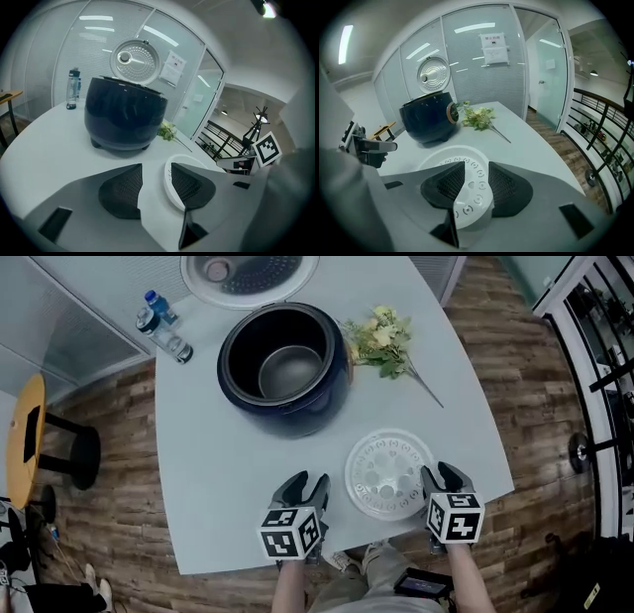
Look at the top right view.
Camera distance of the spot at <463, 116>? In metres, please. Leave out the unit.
0.58
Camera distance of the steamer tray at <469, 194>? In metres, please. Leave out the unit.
0.14
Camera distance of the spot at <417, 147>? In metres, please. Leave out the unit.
0.32
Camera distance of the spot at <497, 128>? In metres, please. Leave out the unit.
0.36
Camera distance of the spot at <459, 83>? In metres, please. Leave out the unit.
1.01
